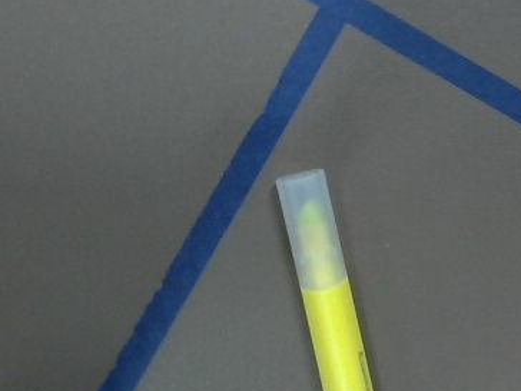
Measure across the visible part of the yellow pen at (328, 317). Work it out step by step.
True size: about 1.6 cm
Endpoints: (307, 322), (356, 311)
Apparent size = sqrt((356 - 307)^2 + (322 - 311)^2) = 50 px
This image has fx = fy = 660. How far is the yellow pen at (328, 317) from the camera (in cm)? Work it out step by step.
Depth = focal length * true size / apparent size = 660 * 1.6 / 50 = 21.1 cm
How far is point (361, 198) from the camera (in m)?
0.218
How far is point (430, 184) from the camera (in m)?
0.220
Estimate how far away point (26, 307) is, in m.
0.208
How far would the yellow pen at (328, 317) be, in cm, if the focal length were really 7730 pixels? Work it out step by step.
Depth = focal length * true size / apparent size = 7730 * 1.6 / 50 = 247.4 cm
